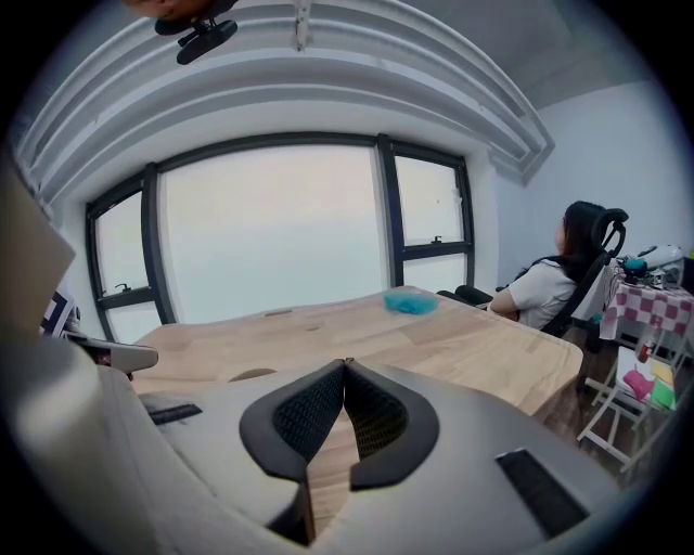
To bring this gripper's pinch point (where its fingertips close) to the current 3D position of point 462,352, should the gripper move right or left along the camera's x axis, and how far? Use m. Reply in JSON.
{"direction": "right", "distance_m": 0.259}

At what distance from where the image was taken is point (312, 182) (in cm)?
95.2

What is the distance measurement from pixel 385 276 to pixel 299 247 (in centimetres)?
64.1

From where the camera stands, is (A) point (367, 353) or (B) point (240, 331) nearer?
(A) point (367, 353)

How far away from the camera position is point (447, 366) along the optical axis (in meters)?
0.268

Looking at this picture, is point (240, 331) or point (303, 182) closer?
point (240, 331)

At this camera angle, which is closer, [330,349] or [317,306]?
[330,349]

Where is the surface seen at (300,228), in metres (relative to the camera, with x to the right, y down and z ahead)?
(-0.287, -0.302, 0.977)

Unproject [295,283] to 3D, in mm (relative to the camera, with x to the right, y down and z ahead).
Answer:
(-329, 44, 1017)

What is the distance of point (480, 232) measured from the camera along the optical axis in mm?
1213

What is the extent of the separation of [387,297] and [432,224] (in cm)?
95.9

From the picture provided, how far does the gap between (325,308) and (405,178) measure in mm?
1105

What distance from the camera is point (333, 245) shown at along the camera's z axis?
1054 millimetres

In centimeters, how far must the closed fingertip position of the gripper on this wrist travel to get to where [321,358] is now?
28.6

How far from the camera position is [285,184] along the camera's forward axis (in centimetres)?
90.7

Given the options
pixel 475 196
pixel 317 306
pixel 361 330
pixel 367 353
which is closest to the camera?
pixel 367 353

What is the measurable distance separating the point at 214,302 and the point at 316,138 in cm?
124.3

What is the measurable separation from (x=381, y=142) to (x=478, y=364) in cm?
131.0

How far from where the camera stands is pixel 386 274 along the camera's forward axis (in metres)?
1.189

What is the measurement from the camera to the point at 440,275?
52.47 inches

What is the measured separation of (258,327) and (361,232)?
0.855 metres

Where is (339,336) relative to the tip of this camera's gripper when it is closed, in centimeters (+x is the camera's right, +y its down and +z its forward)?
(-1.3, 11.5, 33.5)

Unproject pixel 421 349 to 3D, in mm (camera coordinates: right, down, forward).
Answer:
(169, 167, 337)

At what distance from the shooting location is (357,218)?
3.520 ft

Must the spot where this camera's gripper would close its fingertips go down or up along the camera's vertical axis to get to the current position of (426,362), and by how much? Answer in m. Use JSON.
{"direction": "down", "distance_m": 0.123}

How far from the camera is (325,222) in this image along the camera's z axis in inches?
40.03

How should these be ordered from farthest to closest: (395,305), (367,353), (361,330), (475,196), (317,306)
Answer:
(475,196) → (317,306) → (395,305) → (361,330) → (367,353)
